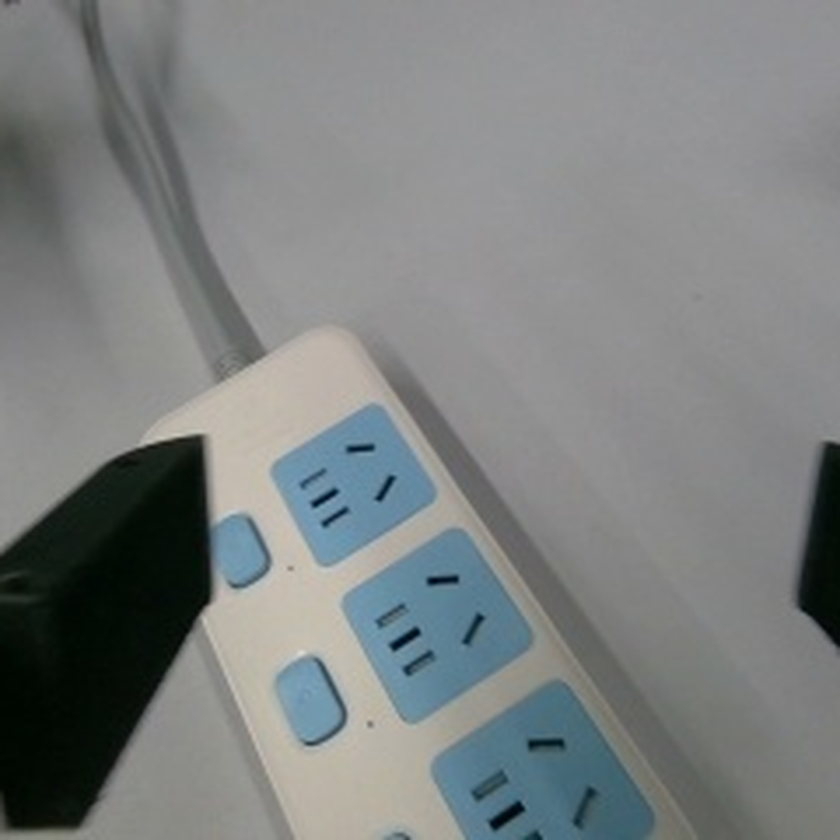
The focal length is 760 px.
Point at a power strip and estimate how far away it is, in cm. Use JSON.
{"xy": [432, 726], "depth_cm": 16.2}
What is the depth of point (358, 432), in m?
0.199
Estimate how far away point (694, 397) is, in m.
0.218
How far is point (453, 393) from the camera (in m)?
0.234
